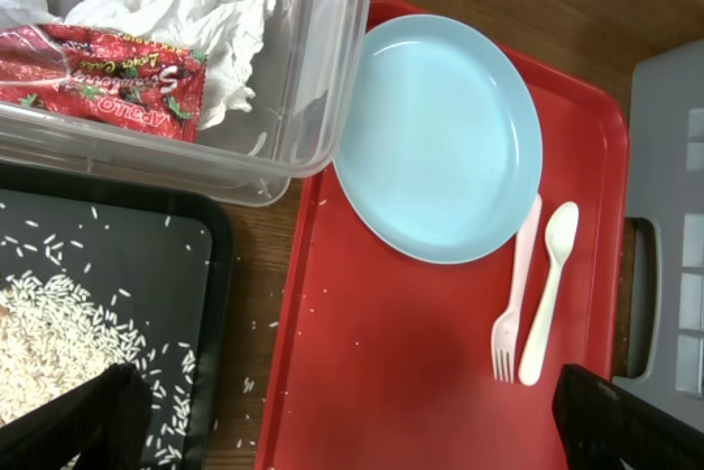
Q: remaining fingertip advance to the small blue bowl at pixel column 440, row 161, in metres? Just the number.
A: 0.251
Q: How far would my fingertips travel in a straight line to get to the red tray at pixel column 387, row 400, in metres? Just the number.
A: 0.228
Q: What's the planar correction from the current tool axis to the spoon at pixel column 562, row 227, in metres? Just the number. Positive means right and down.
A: (0.180, 0.080)
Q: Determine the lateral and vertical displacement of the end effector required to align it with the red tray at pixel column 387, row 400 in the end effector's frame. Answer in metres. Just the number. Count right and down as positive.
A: (0.026, 0.169)
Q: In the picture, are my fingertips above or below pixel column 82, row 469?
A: above
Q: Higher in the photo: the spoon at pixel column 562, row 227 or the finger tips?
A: the spoon at pixel column 562, row 227
